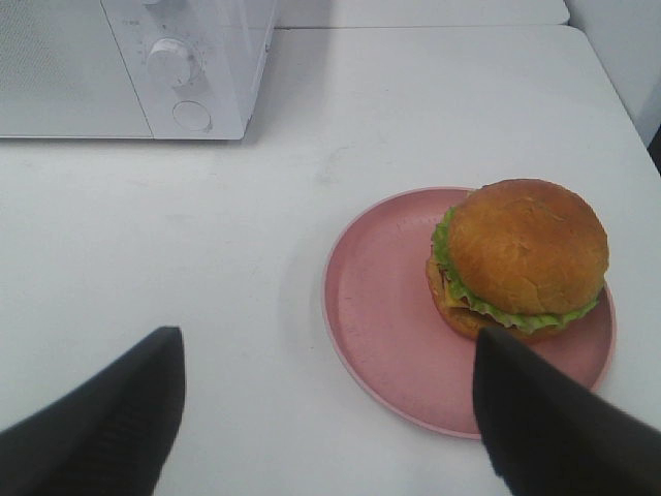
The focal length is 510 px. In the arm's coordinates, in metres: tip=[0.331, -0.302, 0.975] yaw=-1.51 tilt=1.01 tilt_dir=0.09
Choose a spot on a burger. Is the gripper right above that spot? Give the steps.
Burger: pixel (522, 259)
Where the gripper would land: below the picture
Error right in the picture ≈ 0.118 m
Error up in the picture ≈ 0.130 m
Picture right, in the arm's axes = (cos(yaw), sin(yaw)) = (cos(-1.51), sin(-1.51)) = (0.061, -0.998)
Picture up, in the arm's axes = (-sin(yaw), cos(yaw)) = (0.998, 0.061)
Move = error right × picture right + error up × picture up = 0.118 × (0.061, -0.998) + 0.130 × (0.998, 0.061) = (0.137, -0.110) m
Goal = tip + move = (0.331, -0.302) + (0.137, -0.110) = (0.468, -0.412) m
Length of the move = √(0.137² + (-0.110)²) = 0.176 m
Lined up (within 0.02 m)? 0.176 ≥ 0.02, so no
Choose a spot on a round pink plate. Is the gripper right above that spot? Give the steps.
Round pink plate: pixel (377, 311)
Where the gripper would land: below the picture
Error right in the picture ≈ 0.033 m
Error up in the picture ≈ 0.142 m
Picture right, in the arm's axes = (cos(yaw), sin(yaw)) = (cos(-1.51), sin(-1.51)) = (0.061, -0.998)
Picture up, in the arm's axes = (-sin(yaw), cos(yaw)) = (0.998, 0.061)
Move = error right × picture right + error up × picture up = 0.033 × (0.061, -0.998) + 0.142 × (0.998, 0.061) = (0.144, -0.024) m
Goal = tip + move = (0.331, -0.302) + (0.144, -0.024) = (0.475, -0.326) m
Length of the move = √(0.144² + (-0.024)²) = 0.146 m
Lined up (within 0.02 m)? 0.146 ≥ 0.02, so no
